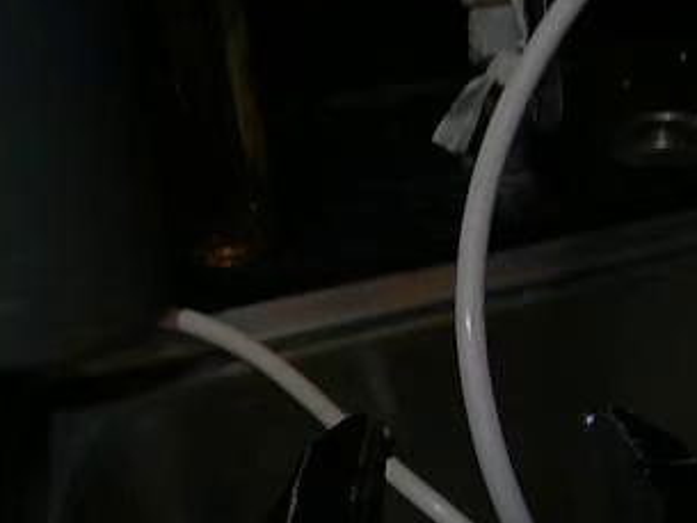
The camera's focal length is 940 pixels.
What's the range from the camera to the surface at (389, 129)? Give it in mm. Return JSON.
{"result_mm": 516}

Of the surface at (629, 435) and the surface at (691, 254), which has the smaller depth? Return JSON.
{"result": "surface at (629, 435)"}

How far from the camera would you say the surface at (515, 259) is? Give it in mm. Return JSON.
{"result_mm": 445}

